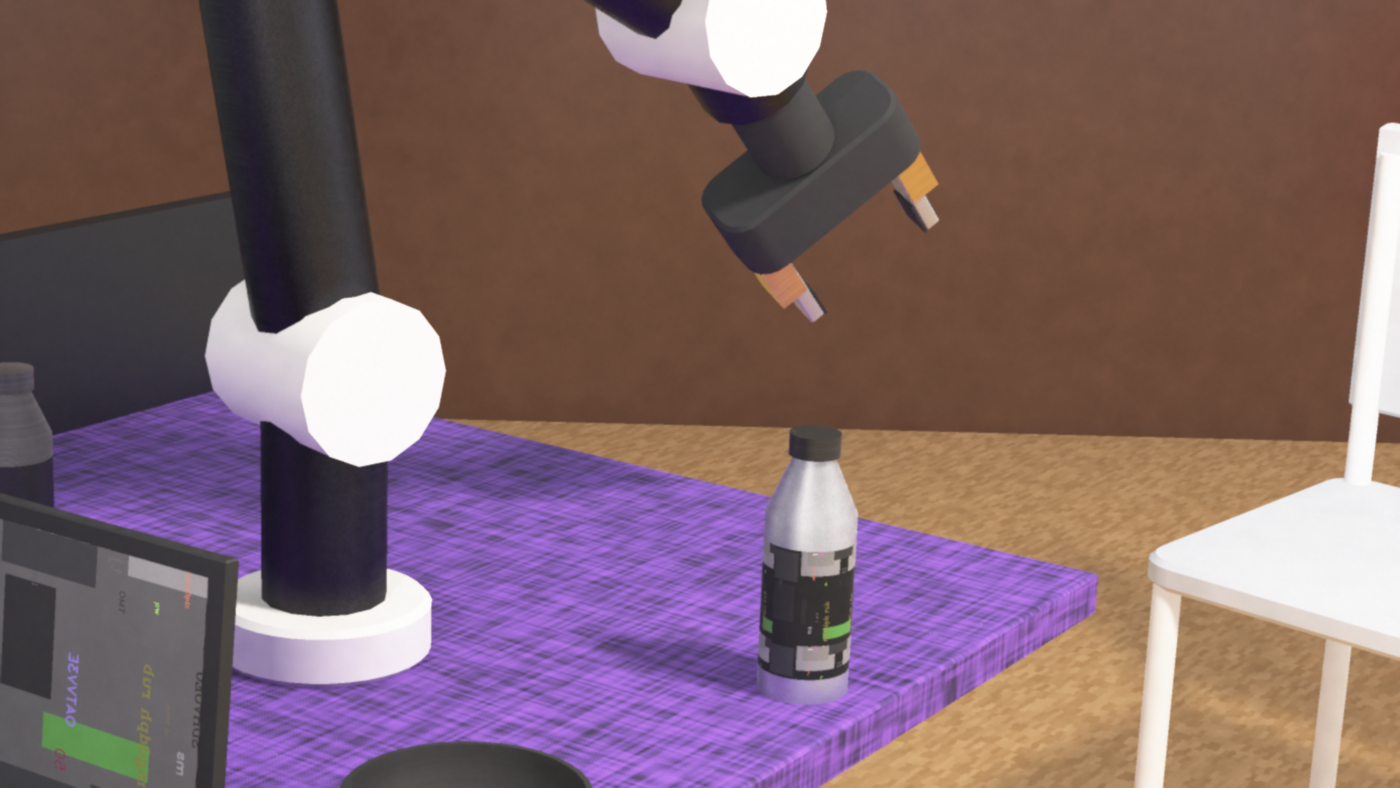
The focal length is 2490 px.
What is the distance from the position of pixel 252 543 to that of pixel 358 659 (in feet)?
0.875

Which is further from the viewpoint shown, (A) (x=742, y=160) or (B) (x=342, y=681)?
(A) (x=742, y=160)

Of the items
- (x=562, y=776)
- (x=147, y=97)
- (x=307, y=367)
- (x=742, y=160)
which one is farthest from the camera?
(x=147, y=97)

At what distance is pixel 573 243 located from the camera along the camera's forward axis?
172.60 inches

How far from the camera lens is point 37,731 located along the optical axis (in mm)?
1103

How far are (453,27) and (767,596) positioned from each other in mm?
2973

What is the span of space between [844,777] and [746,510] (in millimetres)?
1305

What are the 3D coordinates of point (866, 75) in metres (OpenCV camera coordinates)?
(0.109, -0.208, 1.630)

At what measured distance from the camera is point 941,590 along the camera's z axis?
1.634 meters

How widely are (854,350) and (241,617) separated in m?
3.078

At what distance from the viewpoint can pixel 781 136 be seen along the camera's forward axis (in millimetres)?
1570

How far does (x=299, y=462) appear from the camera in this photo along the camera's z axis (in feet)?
4.658

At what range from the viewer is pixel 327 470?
142.1cm

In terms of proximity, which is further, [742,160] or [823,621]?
[742,160]

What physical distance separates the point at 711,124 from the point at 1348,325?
47.66 inches

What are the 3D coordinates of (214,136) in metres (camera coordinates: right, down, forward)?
(-0.839, -0.445, 4.304)

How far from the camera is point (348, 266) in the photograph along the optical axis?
4.567ft

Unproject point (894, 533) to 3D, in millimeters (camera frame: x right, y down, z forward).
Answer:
(136, 98, 1744)

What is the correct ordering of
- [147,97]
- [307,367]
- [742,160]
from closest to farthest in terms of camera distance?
[307,367] < [742,160] < [147,97]

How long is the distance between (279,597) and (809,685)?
0.312 metres

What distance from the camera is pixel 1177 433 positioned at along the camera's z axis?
178.39 inches

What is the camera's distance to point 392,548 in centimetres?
167.1
